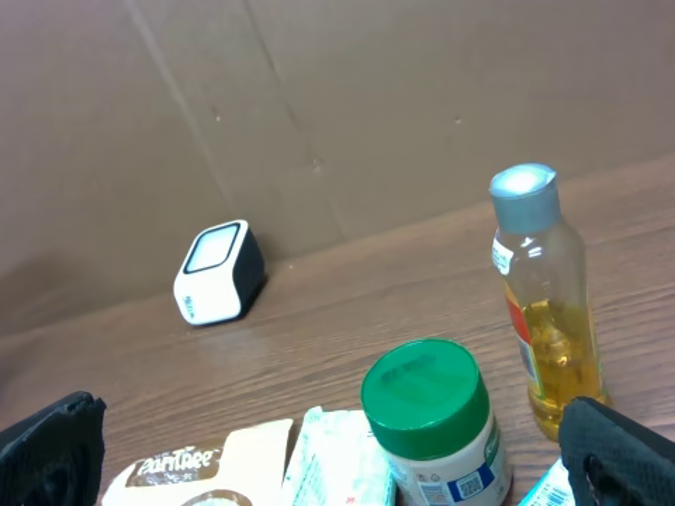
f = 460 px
Question: To aim the TCP right at the barcode at (474, 479), is that up or down in the image?
Answer: Down.

Question: How far to the side of the end effector does the barcode at (474, 479) lie? Roughly is fine.
Answer: 66 millimetres to the right.

Question: Determine the axial distance between the fingertips and the barcode at (474, 479). Roughly is fine.
Answer: 91 millimetres.

